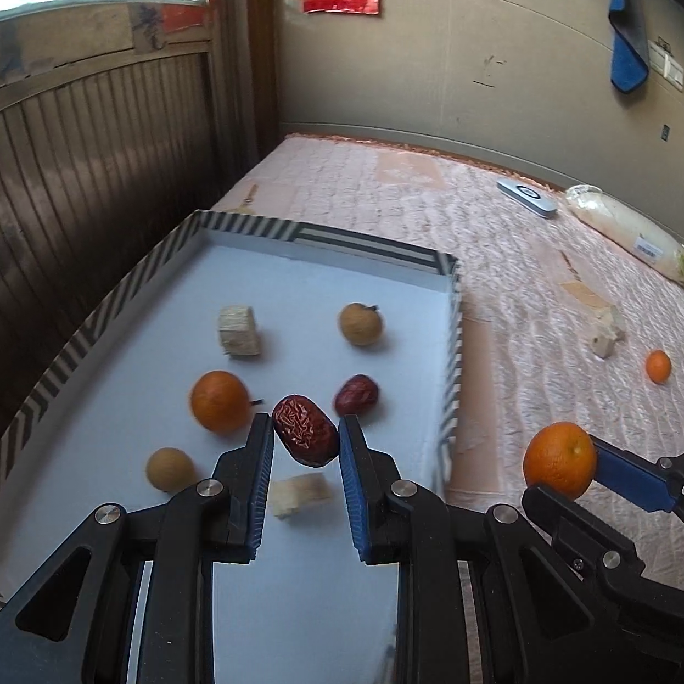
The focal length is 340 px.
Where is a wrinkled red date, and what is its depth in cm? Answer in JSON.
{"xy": [303, 426], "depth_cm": 11.5}
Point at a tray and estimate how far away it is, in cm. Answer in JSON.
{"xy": [303, 620], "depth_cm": 11.6}
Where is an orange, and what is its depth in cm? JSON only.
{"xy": [559, 456], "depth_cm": 9.4}
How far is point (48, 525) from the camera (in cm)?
13.3
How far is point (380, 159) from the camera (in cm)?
45.5
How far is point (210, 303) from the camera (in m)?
0.24
